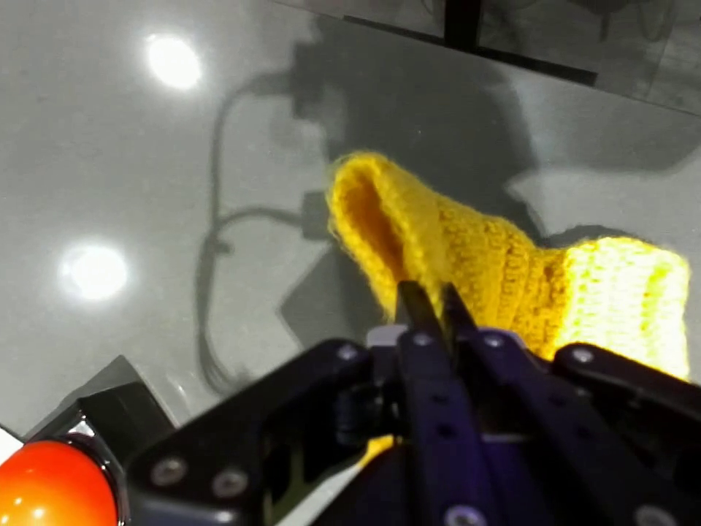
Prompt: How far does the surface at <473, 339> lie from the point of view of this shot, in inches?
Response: It's 5.2 inches away.

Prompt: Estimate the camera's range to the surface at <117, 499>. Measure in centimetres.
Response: About 7.6 centimetres from the camera.

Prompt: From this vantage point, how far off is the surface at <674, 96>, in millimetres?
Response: 1180 millimetres from the camera.

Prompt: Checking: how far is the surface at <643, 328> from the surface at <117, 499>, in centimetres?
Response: Roughly 20.0 centimetres.

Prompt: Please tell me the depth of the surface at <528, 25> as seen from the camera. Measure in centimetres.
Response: It's about 123.6 centimetres away.

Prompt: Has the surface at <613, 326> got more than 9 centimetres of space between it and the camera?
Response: yes

